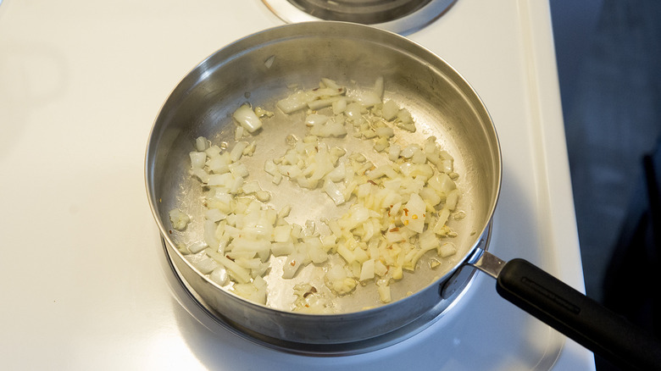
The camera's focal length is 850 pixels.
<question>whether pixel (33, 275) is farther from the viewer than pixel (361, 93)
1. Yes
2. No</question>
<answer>2. No</answer>
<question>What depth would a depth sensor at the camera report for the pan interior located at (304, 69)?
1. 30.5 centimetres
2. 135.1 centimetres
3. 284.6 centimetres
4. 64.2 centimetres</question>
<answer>4. 64.2 centimetres</answer>
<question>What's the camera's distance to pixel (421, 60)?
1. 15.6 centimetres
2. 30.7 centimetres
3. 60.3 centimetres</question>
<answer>3. 60.3 centimetres</answer>
